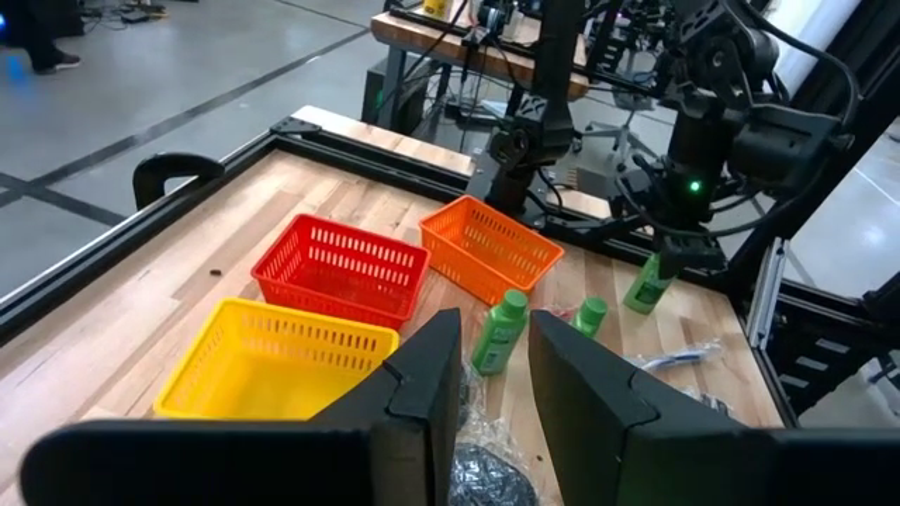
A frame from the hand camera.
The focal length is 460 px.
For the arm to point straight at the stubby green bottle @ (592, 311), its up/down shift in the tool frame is 5.4 inches down.
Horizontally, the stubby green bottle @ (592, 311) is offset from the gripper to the right.
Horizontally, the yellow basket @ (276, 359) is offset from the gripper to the left.
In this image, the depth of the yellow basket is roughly 15.9 inches.
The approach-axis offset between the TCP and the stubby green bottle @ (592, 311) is 11.3 inches.
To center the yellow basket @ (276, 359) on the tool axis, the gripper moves 6.6 inches left and 6.6 inches down.
